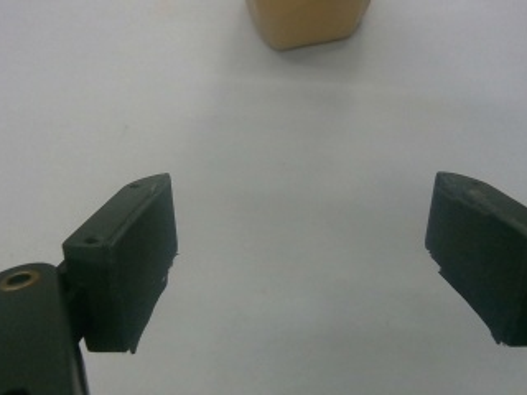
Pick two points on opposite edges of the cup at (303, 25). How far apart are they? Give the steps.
Real size ≈ 5.7 cm
Endpoints: (254, 25), (358, 25)
Size in the image = 358 - 254 = 104 px
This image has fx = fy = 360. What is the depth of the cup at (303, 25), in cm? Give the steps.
Depth = focal length * real size / size in the image = 360 * 5.7 / 104 = 19.7 cm
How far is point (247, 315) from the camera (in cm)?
14.8
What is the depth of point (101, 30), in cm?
22.7
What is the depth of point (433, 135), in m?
0.175
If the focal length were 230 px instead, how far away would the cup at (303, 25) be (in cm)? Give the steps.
Depth = focal length * real size / size in the image = 230 * 5.7 / 104 = 12.6 cm
